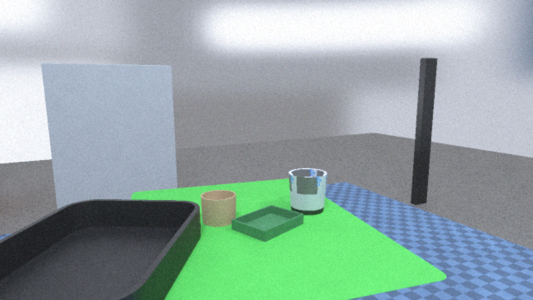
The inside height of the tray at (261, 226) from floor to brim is 1.5 cm.
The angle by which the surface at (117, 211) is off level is 90 deg.
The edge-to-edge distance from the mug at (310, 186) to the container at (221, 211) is 10.9 cm.
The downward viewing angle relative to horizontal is 10 deg.
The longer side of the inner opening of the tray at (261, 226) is 9.6 cm.
